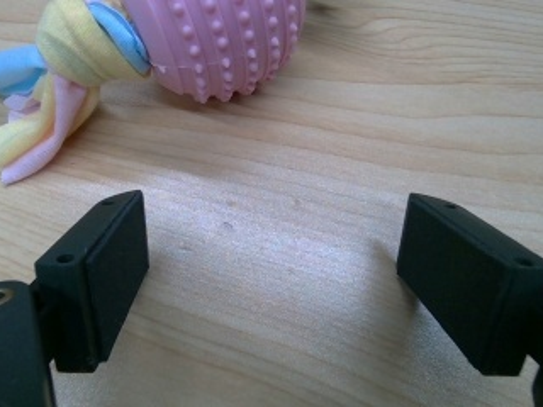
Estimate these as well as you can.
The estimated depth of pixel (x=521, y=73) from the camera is 148 millimetres.
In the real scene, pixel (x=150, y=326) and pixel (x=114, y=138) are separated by 64 millimetres, point to point.
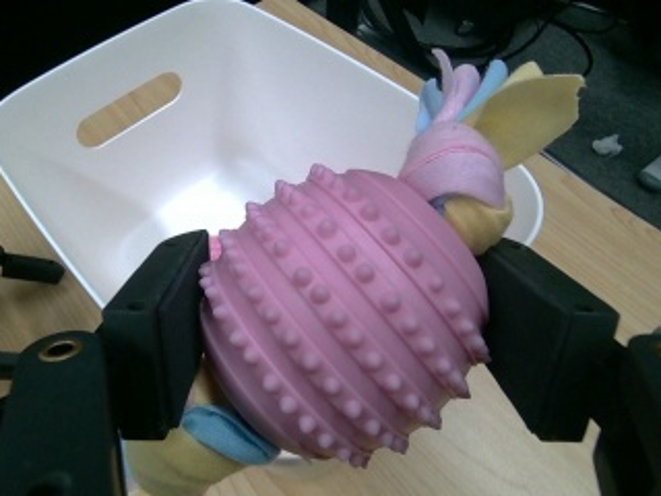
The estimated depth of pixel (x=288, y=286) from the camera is 72 millimetres.
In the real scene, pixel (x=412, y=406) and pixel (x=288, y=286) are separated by 27 millimetres, point to point.
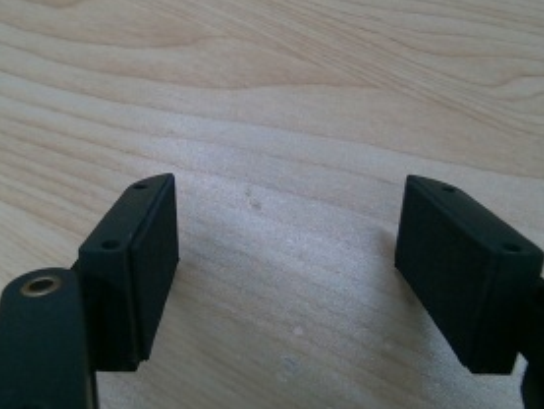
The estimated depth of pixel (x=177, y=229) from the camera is 113 millimetres.
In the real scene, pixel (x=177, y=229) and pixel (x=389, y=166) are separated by 61 millimetres, point to point.
